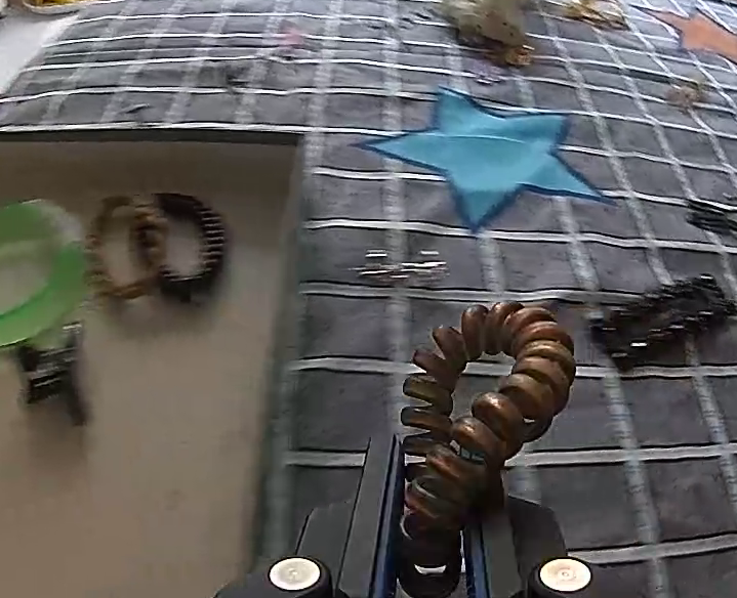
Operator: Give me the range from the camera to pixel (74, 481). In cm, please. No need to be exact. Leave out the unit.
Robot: 20
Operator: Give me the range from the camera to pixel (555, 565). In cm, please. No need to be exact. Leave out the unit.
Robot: 8
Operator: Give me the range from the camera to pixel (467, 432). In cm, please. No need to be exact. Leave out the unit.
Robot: 10
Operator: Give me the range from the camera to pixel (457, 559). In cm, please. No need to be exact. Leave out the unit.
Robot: 10
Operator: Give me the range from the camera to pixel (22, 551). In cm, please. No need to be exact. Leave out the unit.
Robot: 18
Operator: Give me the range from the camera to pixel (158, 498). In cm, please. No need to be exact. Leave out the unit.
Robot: 20
